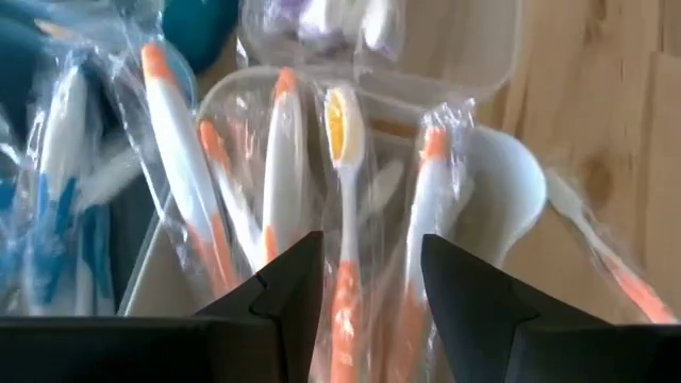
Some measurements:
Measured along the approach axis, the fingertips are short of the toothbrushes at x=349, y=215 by 2 cm.
